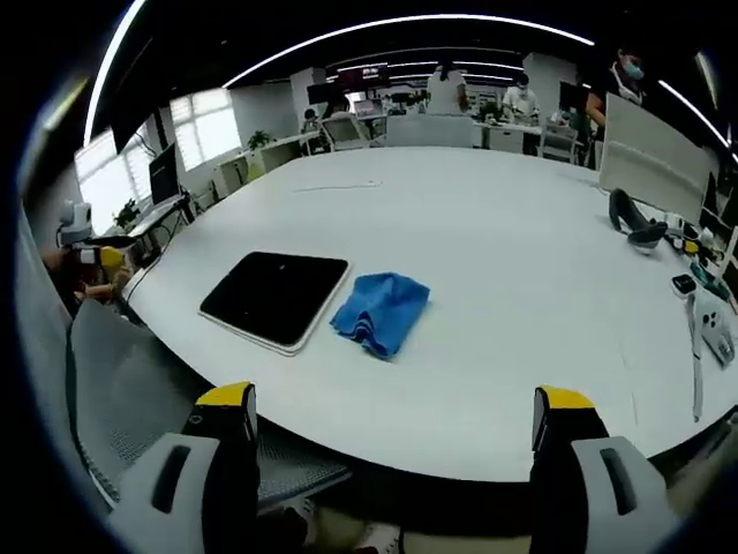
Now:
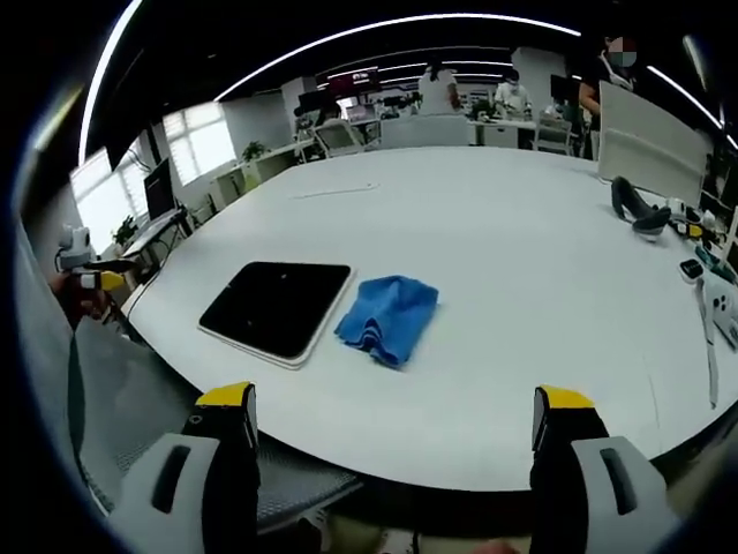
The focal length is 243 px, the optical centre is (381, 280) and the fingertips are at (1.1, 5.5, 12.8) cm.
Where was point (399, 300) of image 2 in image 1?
[391, 296]
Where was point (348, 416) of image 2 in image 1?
[339, 402]
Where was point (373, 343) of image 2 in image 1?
[365, 334]
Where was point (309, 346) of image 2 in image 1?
[305, 335]
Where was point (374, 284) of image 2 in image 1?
[368, 279]
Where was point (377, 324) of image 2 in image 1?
[370, 317]
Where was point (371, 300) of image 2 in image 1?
[365, 294]
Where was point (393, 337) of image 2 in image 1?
[385, 330]
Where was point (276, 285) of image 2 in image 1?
[274, 275]
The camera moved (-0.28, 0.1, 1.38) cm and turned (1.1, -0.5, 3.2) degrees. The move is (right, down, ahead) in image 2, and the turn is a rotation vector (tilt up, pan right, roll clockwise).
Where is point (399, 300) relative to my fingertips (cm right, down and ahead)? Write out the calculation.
Same point in image 1: (391, 296)
Lens distortion: small
Corrected for the turn = (391, 296) rotated by (-1.1, 0.5, -3.2) degrees = (394, 300)
Shift in x = 394 − 399 = -5 px, too small to triangulate
Depth ≈ 25.1 cm
Right of the camera = (x − centre x) × depth ÷ focal length = (399 − 381) × 25.1 ÷ 243 = 1.9 cm
Down from the camera = (y − centre y) × depth ÷ focal length = (300 − 280) × 25.1 ÷ 243 = 2.1 cm
From the fingertips = (right, down, depth) − fingertips = (1.9, 2.1, 25.1) − (1.1, 5.5, 12.8) = (0.8, -3.4, 12.3) cm
Would closing now pinch that exact spot? no
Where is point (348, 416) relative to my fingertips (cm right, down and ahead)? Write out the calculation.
Same point in image 1: (339, 402)
Lens distortion: too large to triangulate
Depth ≈ 18.1 cm
Right of the camera ≈ -2.8 cm
Down from the camera ≈ 11.5 cm
From the fingertips = (right, down, depth) − fingertips = (-2.8, 11.5, 18.1) − (1.1, 5.5, 12.8) = (-3.9, 6.0, 5.3) cm
Would closing now pinch that exact spot? no
